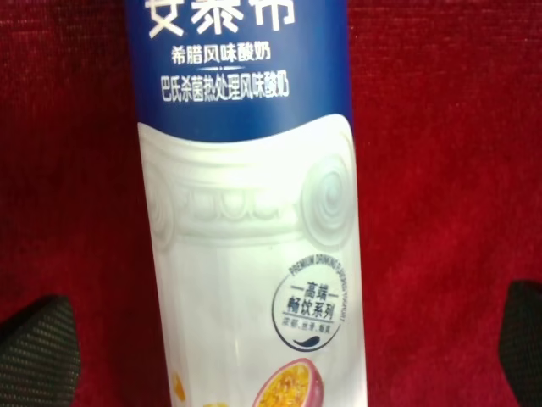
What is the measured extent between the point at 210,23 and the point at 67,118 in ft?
0.19

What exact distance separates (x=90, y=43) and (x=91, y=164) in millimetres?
30

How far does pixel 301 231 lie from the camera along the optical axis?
0.10 metres

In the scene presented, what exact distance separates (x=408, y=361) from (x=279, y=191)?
9.7 cm

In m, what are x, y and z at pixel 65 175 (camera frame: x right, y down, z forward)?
(-0.054, -0.008, 0.135)

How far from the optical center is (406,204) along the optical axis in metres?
0.15

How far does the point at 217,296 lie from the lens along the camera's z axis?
0.342 feet

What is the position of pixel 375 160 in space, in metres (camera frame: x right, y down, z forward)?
(0.029, -0.013, 0.150)

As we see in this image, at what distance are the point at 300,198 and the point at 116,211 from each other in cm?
6.1

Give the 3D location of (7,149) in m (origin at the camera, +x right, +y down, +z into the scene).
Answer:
(-0.067, -0.014, 0.131)

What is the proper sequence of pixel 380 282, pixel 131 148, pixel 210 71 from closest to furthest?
pixel 210 71 < pixel 131 148 < pixel 380 282

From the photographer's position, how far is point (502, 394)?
179 mm

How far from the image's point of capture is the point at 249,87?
0.307ft

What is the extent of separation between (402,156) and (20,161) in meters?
0.10

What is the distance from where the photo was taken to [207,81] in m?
0.09

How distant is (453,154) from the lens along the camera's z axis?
154mm

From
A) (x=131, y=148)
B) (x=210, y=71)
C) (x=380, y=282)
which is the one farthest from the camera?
(x=380, y=282)

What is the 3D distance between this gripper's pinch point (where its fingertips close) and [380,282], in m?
0.05

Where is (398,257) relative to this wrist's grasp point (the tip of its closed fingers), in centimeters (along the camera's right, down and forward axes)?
(3.4, -1.2, 3.8)

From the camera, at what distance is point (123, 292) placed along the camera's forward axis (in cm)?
14.5

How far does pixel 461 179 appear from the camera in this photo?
0.512 ft

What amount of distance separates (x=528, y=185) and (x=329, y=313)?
0.09m

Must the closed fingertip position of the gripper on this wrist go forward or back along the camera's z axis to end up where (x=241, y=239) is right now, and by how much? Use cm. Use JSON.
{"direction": "back", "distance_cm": 1.9}

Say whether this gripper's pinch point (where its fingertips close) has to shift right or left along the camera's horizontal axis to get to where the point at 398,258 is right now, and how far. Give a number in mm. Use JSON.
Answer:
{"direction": "right", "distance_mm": 34}

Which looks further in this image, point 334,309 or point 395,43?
point 395,43

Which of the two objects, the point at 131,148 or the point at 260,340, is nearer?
the point at 260,340

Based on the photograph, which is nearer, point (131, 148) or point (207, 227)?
point (207, 227)
